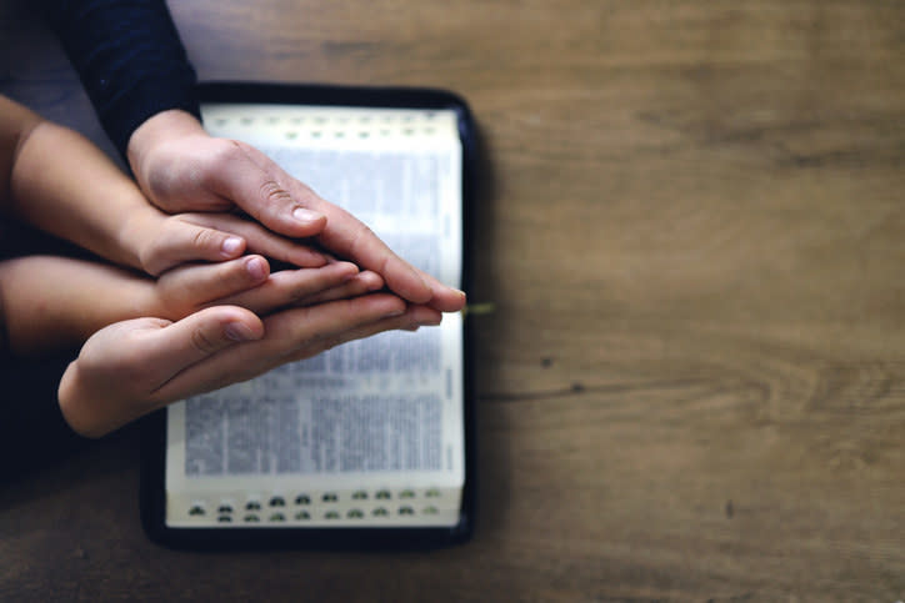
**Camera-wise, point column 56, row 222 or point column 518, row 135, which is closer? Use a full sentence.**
In the depth comparison of point column 56, row 222 and point column 518, row 135, the closer one is point column 56, row 222.

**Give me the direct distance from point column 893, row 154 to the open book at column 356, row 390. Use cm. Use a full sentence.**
In the real scene, point column 893, row 154 and the open book at column 356, row 390 are separated by 32.9 centimetres, point to point.

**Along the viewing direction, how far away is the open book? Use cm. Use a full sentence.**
The open book appears at a camera distance of 39.6 centimetres.

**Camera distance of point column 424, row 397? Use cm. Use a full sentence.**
Judging by eye, point column 424, row 397 is 39.8 centimetres from the camera.

